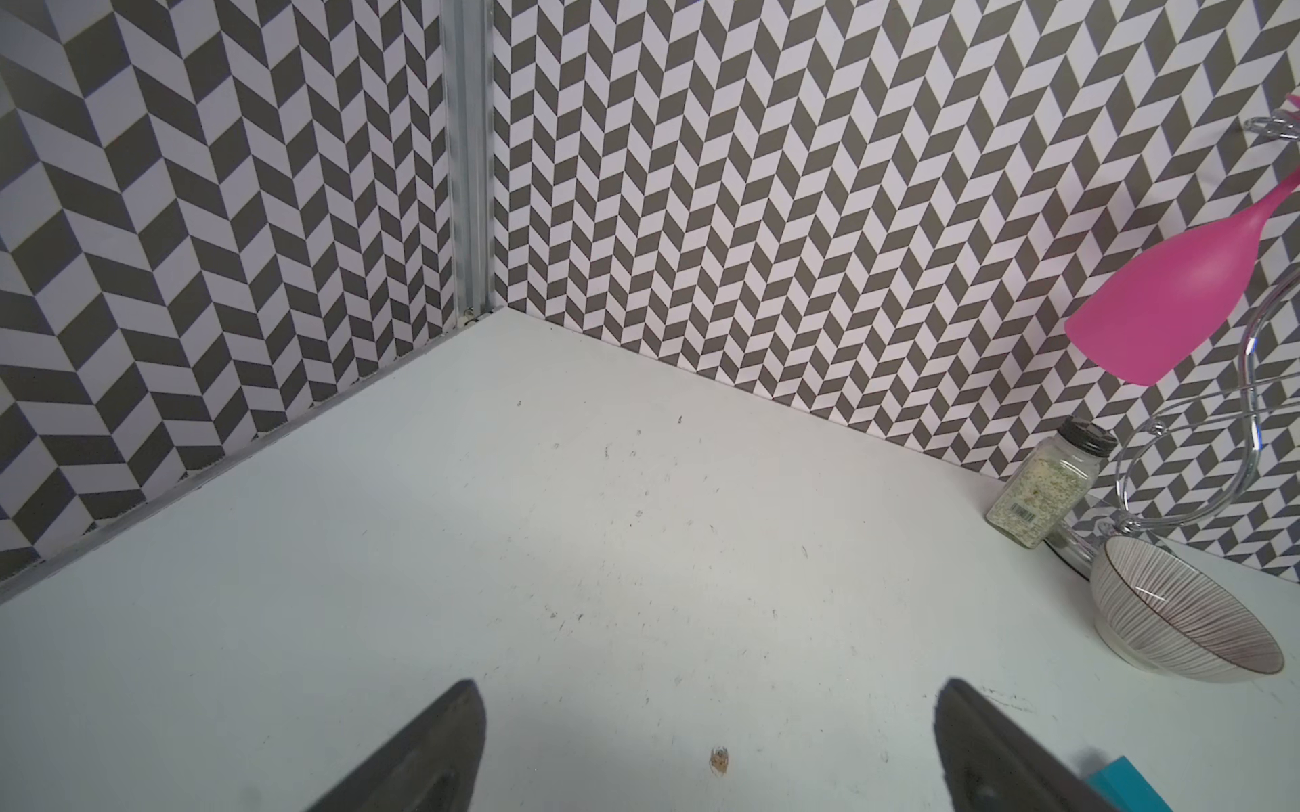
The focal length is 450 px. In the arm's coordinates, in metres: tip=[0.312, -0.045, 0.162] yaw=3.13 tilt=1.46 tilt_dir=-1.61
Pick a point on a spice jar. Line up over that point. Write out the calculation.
Spice jar: at (1063, 466)
Going straight down, the gripper lands: below the image
Offset right in the image ≈ 0.346 m
Offset up in the image ≈ 0.273 m
Image right, in the arm's axes = (cos(yaw), sin(yaw)) = (cos(3.13), sin(3.13)) = (-1.000, 0.012)
Image up, in the arm's axes = (-sin(yaw), cos(yaw)) = (-0.012, -1.000)
Move = offset right × image right + offset up × image up = 0.346 × (-1.000, 0.012) + 0.273 × (-0.012, -1.000) = (-0.349, -0.269) m
Goal = tip + move = (0.312, -0.045) + (-0.349, -0.269) = (-0.037, -0.314) m
Length of the move = √((-0.349)² + (-0.269)²) = 0.441 m
Already lined up (within 0.02 m)? 0.441 ≥ 0.02, so no
